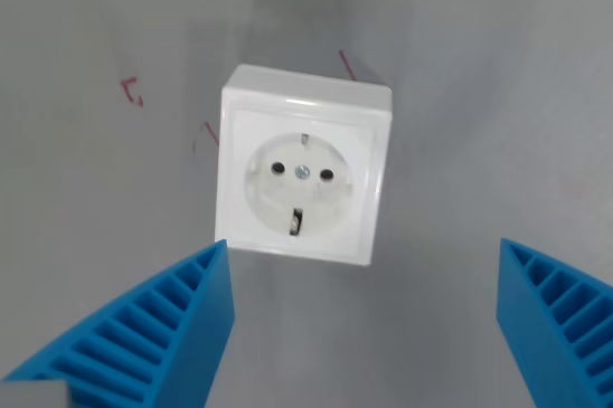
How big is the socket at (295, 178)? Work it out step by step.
Actual size ≈ 7.2 cm
Opposite edges: (285, 254), (311, 75)
Size in pixels = √((311 - 285)² + (254 - 75)²) = 181 px
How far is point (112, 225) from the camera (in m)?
0.305
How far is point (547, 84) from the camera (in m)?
0.281
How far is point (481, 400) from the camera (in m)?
0.347
